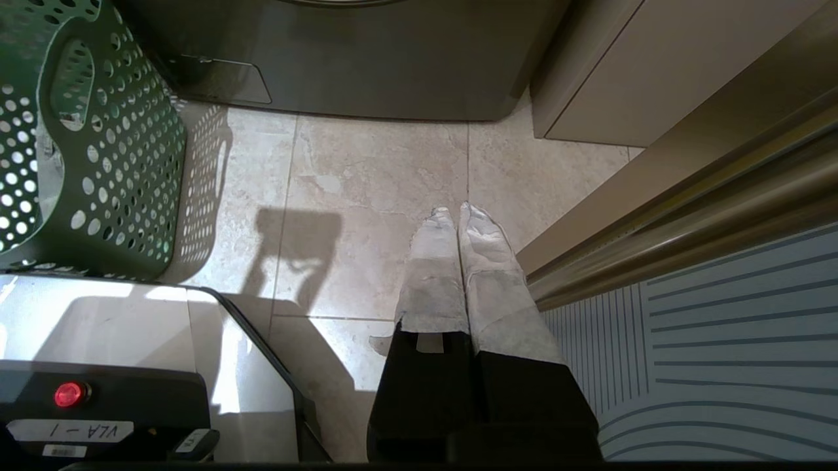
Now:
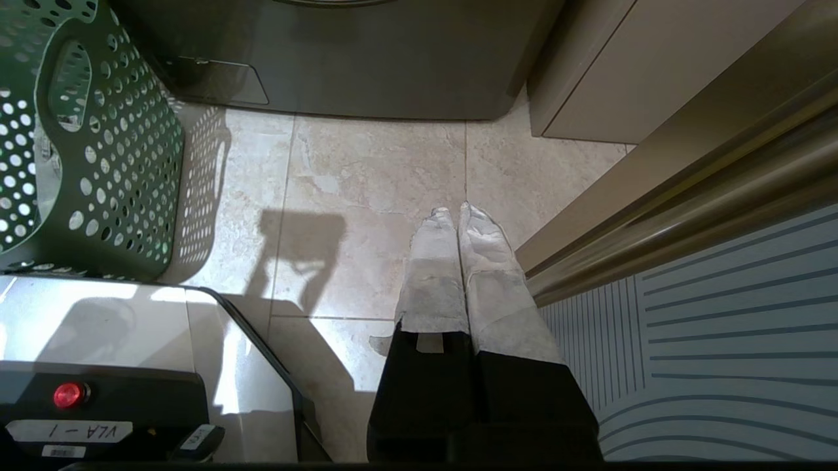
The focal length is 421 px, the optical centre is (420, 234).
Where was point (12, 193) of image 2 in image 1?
[14, 190]
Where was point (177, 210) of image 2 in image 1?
[179, 209]
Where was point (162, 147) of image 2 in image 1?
[164, 146]
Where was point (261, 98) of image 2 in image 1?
[264, 97]
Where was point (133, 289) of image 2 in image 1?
[134, 288]
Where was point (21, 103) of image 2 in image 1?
[23, 100]
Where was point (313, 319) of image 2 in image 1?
[314, 319]
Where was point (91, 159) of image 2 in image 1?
[94, 158]
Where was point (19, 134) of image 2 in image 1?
[22, 131]
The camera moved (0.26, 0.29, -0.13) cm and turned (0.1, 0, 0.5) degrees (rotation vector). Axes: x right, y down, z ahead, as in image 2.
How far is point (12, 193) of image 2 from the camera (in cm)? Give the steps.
Same point in image 1: (14, 190)
Lens distortion: small
Without the rotation = (14, 190) rotated by (-0.1, 0, -0.5) degrees = (14, 194)
Shift in x = 14 - 12 = 2 px, too small to triangulate
Depth ≈ 66.1 cm
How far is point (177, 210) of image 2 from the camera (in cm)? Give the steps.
Same point in image 1: (179, 209)
Lens distortion: small
Without the rotation = (179, 209) rotated by (-0.1, 0, -0.5) degrees = (179, 212)
Shift in x = 179 - 177 = 2 px, too small to triangulate
Depth ≈ 75.2 cm
